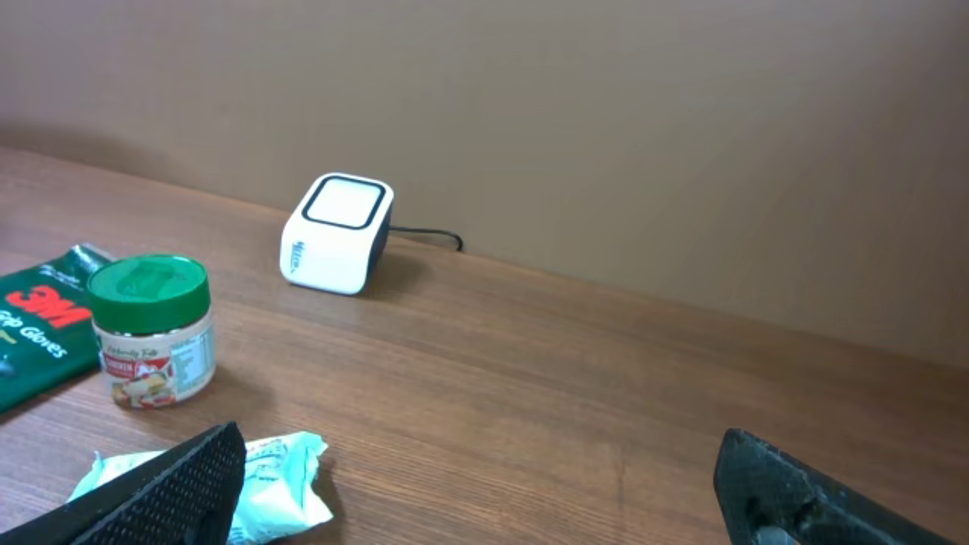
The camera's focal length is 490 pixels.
The maximum extent of the small container is roughly 0.098 m.
